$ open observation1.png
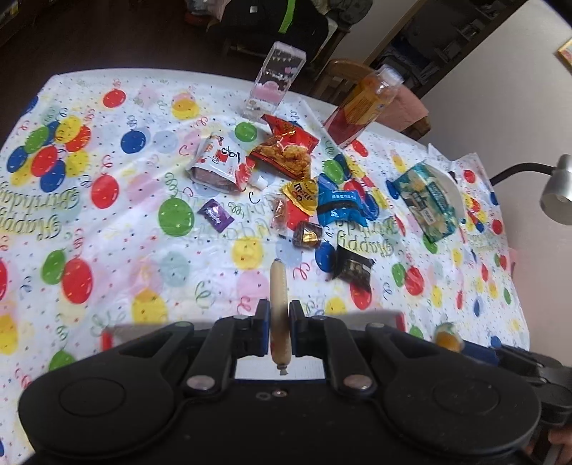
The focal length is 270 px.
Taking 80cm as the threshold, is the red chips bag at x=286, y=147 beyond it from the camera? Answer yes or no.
No.

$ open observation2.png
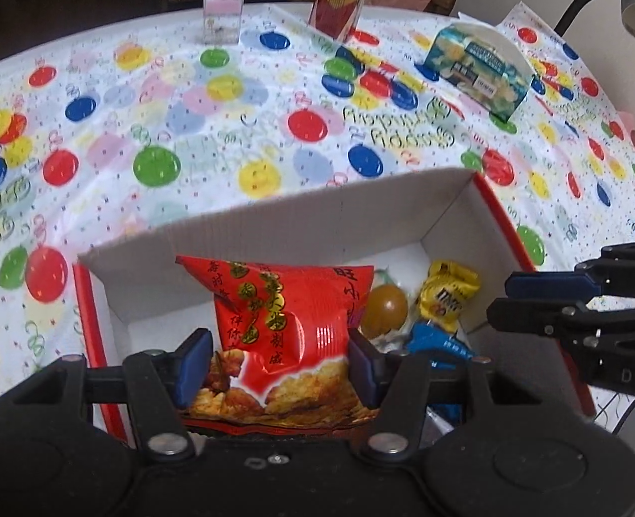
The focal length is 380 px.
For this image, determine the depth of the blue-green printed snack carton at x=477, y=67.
About 46.4cm.

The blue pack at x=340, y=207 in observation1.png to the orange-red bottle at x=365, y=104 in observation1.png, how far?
About 19.3cm.

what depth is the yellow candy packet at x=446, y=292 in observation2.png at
About 29.4cm.

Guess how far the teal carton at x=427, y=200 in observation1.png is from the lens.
About 47.4cm.

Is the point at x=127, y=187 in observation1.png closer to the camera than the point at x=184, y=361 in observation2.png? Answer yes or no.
No.

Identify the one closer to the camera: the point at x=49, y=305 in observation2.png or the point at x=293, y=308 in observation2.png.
The point at x=293, y=308 in observation2.png.

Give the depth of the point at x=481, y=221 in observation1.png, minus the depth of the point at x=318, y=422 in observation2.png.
49.5cm.

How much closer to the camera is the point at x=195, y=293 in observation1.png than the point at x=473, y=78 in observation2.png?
19.6cm.

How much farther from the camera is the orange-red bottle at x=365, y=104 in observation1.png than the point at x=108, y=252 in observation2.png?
22.2cm.

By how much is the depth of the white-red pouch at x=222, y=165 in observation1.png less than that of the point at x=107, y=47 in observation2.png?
6.1cm.

